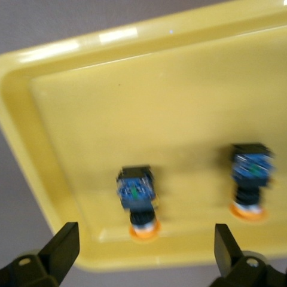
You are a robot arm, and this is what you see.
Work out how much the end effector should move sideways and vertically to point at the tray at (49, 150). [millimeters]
117 mm left and 42 mm up, roughly.
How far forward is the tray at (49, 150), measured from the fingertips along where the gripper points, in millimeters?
101 mm in the pointing direction.
